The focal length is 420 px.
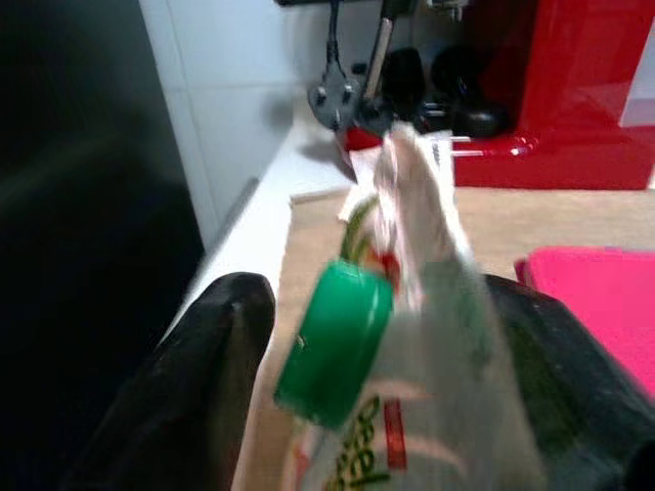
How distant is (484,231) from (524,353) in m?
0.224

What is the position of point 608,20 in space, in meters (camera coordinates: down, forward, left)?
(-0.134, 0.247, -0.165)

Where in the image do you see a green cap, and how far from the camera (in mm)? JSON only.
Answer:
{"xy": [338, 343], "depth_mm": 95}

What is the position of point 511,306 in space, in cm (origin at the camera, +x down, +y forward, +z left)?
(1.0, 7.1, -3.1)

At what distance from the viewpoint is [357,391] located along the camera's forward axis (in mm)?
94

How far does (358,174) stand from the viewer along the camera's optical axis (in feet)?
1.097

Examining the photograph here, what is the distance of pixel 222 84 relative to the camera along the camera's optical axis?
0.475 metres

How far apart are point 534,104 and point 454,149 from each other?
61 millimetres

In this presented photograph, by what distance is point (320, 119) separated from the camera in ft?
1.144

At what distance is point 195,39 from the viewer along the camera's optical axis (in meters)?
0.450

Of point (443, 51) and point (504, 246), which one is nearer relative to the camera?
point (504, 246)

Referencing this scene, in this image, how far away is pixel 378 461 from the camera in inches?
3.53

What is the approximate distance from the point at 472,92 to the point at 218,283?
342 millimetres

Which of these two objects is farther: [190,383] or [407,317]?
[407,317]

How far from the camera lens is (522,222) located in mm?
282

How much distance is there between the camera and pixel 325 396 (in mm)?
94

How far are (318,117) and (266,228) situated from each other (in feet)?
0.364
